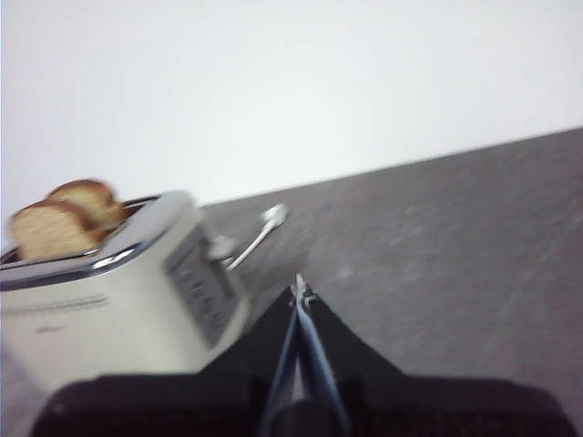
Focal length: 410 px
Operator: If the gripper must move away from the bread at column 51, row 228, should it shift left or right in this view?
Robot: Right.
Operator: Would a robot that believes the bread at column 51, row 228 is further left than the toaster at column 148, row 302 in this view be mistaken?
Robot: No.
